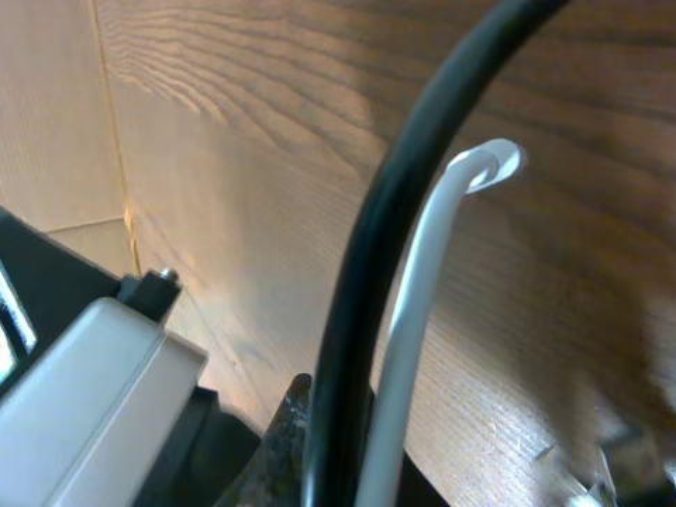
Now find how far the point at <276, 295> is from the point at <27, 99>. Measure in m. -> approximately 0.638 m
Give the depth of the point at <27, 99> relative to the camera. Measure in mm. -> approximately 698 mm
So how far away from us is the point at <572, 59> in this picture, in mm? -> approximately 124 mm
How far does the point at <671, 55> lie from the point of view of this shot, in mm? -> approximately 106 mm
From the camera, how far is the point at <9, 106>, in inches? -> approximately 27.1 in
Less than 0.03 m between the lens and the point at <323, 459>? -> no
